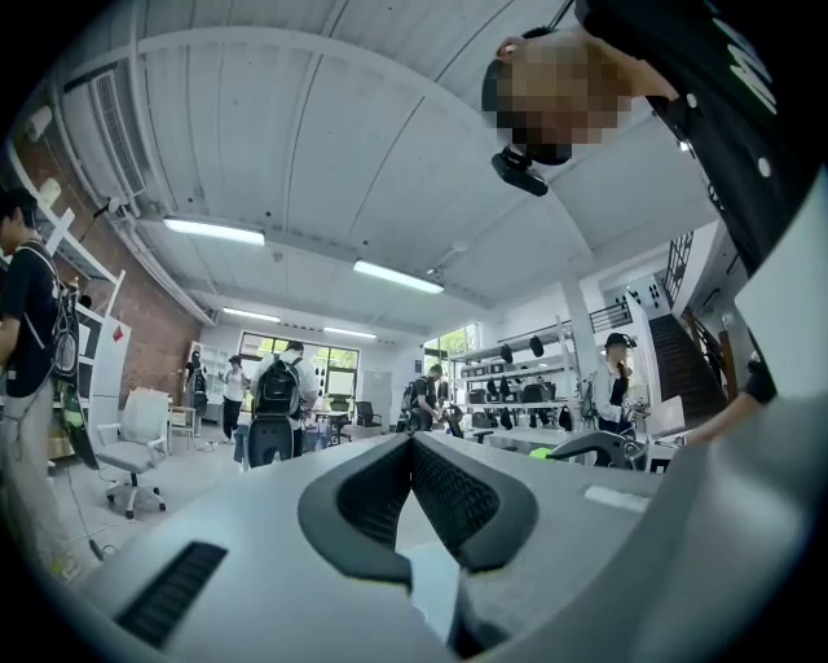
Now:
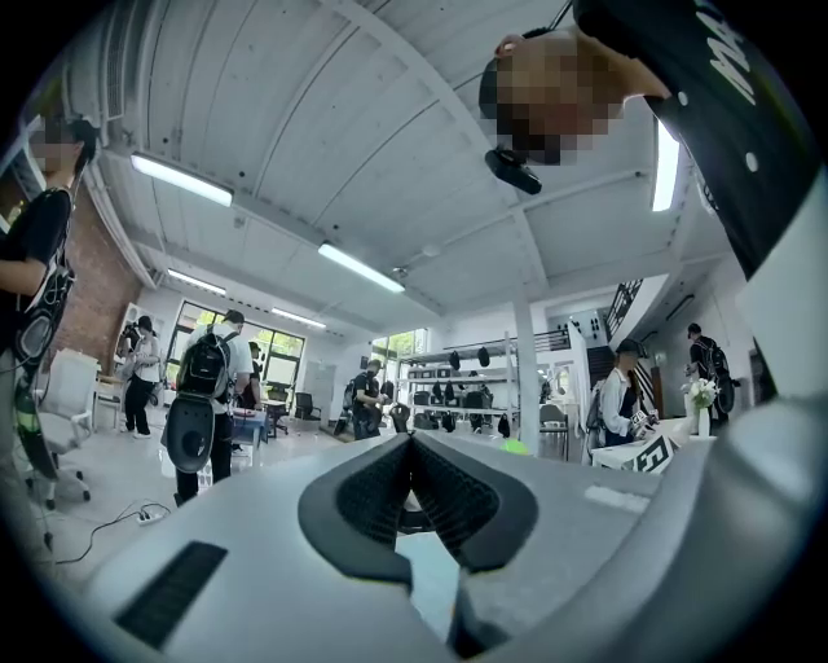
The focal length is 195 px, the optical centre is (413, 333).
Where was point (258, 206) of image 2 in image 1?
[290, 239]
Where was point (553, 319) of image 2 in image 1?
[608, 292]
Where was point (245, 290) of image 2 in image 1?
[296, 315]
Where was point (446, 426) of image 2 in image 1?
[505, 424]
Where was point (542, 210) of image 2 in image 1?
[568, 177]
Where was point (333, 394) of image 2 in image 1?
[391, 400]
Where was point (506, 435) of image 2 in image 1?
[568, 429]
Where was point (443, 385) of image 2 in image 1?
[497, 381]
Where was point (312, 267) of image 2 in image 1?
[353, 284]
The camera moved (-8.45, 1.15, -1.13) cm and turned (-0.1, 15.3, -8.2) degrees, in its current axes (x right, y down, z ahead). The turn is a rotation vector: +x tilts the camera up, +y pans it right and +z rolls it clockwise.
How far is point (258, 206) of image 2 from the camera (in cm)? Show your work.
Same point in image 1: (290, 239)
Lens distortion: too large to triangulate
Depth by eye ≈ 153.1 cm
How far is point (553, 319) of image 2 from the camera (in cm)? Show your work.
Same point in image 1: (608, 292)
Lens distortion: too large to triangulate
Depth by eye ≈ 770.9 cm
